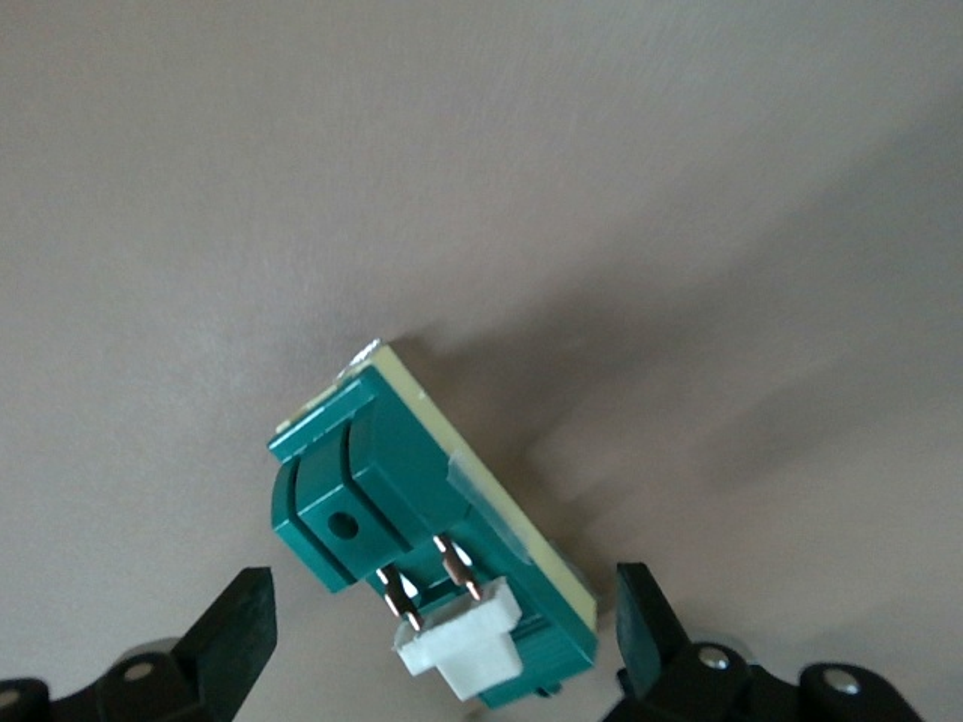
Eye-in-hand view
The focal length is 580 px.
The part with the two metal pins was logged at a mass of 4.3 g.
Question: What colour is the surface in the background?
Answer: The surface is a plain greyish beige.

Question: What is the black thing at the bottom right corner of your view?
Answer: A gripper finger.

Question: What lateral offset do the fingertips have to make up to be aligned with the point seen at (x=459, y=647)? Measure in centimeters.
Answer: right 0.4

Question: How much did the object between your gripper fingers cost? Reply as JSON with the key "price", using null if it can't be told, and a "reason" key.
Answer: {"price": null, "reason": "The photo doesn't show what the object cost."}

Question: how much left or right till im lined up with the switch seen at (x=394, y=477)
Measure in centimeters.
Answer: left 1.3

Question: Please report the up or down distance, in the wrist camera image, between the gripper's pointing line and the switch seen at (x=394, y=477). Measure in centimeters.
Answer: up 3.1

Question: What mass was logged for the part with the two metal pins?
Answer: 4.3 g

